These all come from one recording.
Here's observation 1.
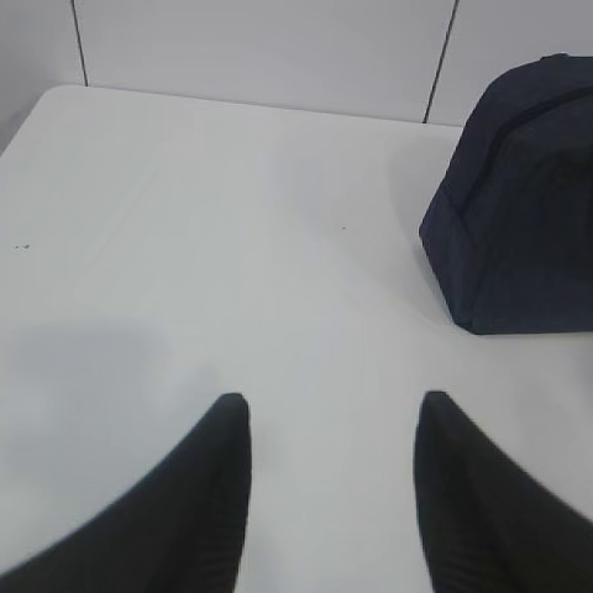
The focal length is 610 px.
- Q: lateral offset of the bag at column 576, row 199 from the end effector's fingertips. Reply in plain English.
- 15 centimetres to the right, roughly.
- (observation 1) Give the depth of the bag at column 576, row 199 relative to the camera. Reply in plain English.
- The bag at column 576, row 199 sits about 37 centimetres away.
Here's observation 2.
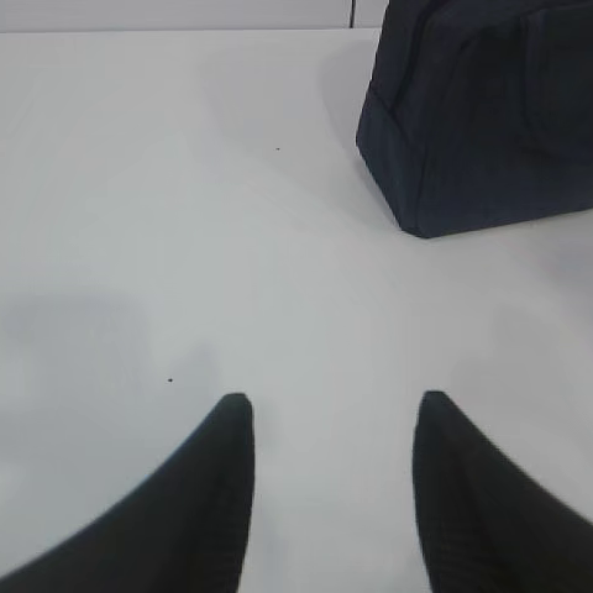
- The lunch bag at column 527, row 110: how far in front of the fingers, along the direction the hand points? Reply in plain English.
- 27 centimetres ahead.
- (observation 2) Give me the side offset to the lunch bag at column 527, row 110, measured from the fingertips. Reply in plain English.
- 12 centimetres to the right to line up with the lunch bag at column 527, row 110.
